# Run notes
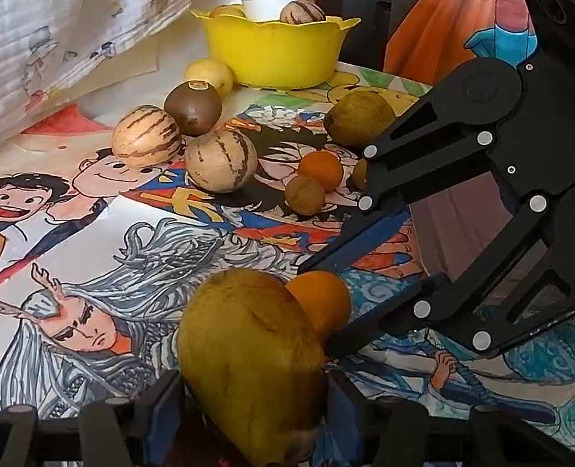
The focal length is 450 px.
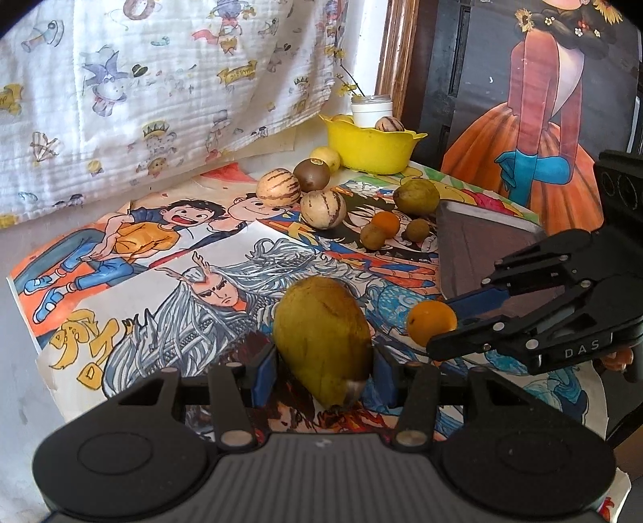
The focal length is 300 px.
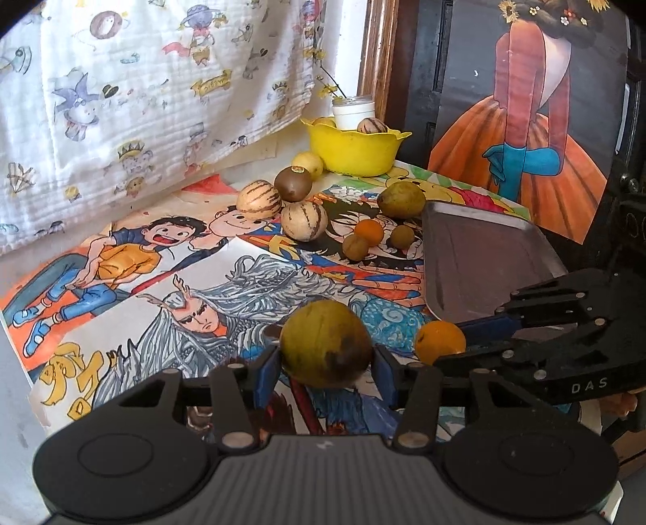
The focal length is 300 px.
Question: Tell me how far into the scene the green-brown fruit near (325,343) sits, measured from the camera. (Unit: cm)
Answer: 13.4 centimeters from the camera.

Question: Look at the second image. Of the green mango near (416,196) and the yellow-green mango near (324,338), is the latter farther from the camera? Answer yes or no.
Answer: no

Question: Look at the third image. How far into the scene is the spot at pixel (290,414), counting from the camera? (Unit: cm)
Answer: About 15.9 centimeters from the camera.

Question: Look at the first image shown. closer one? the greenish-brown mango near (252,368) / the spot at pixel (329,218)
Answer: the greenish-brown mango near (252,368)

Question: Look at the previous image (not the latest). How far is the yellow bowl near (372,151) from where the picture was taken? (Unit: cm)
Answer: Approximately 50.4 centimeters.

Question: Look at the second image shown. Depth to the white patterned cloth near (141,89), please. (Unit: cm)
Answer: The depth is 21.4 centimeters.

